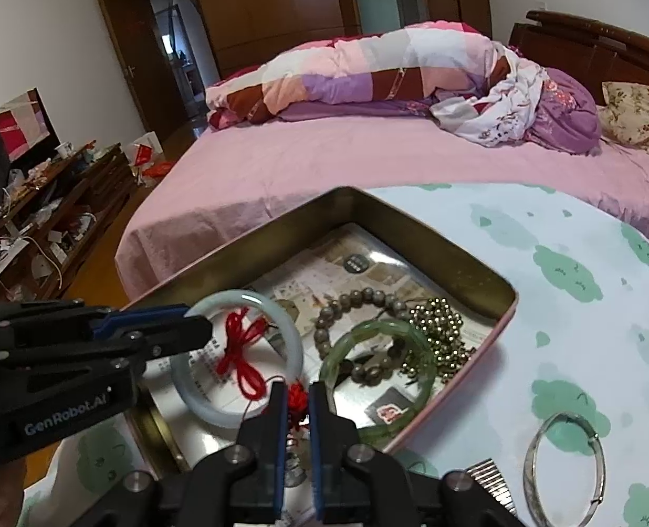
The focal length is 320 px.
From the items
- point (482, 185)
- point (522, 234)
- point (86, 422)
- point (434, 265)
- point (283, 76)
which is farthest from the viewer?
point (283, 76)

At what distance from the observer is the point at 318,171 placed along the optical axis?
0.701 metres

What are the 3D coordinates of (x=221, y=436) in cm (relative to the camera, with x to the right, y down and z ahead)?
(-5.4, 9.0, 14.6)

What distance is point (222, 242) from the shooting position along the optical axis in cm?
68.5

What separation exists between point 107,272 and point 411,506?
5.433ft

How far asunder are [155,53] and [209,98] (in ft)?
9.135

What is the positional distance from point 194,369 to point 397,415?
123 millimetres

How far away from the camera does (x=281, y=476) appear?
67 mm

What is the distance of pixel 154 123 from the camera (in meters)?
2.796

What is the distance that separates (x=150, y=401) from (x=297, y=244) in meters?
0.149

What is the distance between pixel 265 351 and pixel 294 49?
1.210m

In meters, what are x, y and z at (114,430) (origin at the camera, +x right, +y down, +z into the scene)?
(-0.128, 0.099, 0.147)

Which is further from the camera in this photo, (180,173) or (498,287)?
(180,173)

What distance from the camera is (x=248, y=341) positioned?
0.187 metres

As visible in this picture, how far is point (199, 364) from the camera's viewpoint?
18.2cm

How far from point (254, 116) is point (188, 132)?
8.478ft

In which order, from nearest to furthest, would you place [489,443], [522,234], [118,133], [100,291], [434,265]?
1. [489,443]
2. [434,265]
3. [522,234]
4. [100,291]
5. [118,133]

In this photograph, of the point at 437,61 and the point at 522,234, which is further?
the point at 437,61

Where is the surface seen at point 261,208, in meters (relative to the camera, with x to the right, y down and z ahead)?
(-0.128, -0.116, 0.656)

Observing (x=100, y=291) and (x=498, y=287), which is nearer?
(x=498, y=287)

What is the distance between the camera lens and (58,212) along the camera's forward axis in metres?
1.268

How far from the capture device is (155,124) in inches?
110.53

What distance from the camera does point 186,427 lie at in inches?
5.85
